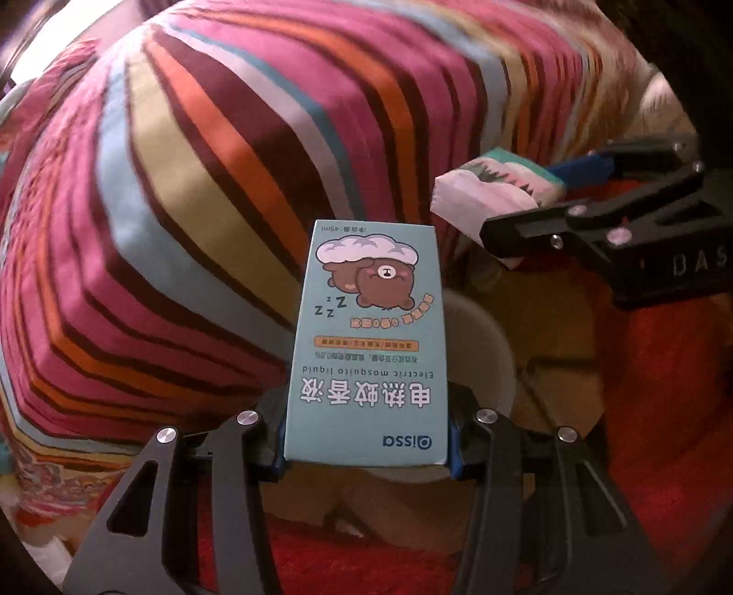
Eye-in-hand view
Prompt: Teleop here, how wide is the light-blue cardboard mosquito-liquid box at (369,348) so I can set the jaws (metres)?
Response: Best guess: 0.042m.

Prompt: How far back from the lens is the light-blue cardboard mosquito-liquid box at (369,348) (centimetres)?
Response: 7.6cm from the camera.

